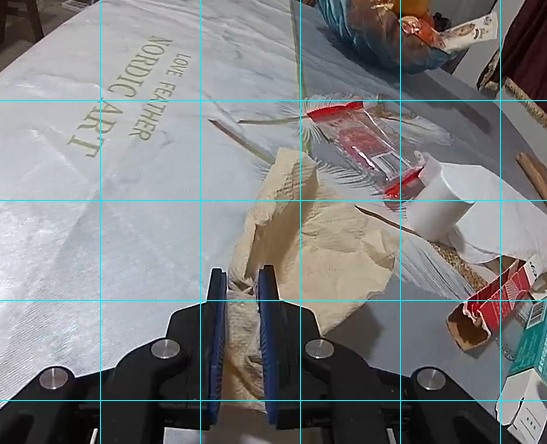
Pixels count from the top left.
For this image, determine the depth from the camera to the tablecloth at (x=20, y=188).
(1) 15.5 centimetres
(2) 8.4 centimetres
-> 1
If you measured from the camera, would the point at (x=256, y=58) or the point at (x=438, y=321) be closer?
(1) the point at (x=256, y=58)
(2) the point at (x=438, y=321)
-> 2
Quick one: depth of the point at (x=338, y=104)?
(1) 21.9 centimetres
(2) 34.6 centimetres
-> 2
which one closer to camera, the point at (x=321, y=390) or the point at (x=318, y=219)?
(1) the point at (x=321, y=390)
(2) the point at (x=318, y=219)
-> 1
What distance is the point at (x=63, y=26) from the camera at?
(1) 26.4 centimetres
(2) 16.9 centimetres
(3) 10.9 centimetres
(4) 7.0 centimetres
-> 1
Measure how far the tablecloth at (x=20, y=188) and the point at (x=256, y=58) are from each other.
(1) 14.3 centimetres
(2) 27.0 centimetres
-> 2
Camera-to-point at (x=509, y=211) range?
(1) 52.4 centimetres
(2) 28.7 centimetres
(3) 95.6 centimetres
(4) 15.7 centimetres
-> 2
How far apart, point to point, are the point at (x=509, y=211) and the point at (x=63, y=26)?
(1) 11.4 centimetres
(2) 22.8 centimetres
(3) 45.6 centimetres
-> 3
